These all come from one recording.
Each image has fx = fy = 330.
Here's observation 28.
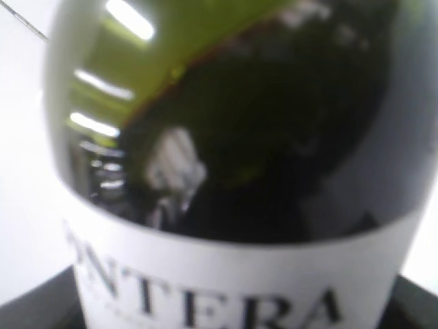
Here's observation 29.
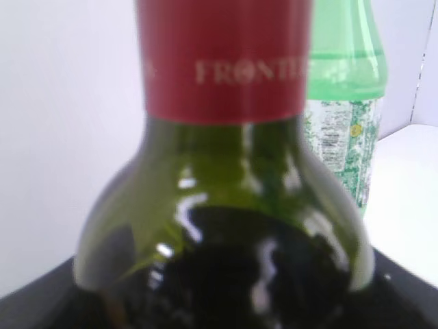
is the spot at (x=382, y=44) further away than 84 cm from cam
No.
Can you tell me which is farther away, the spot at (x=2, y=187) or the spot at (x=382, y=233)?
spot at (x=382, y=233)
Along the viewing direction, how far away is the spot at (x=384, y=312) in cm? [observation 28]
6.8
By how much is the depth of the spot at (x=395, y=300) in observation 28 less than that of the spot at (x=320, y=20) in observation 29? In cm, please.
8.7
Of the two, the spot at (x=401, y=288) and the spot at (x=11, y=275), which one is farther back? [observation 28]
spot at (x=11, y=275)
